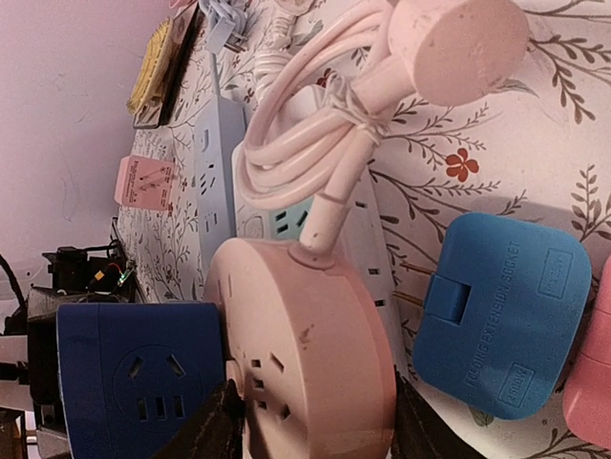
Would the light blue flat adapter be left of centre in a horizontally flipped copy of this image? yes
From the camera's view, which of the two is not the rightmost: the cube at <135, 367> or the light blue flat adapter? the cube
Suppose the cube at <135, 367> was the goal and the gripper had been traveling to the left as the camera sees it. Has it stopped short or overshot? stopped short
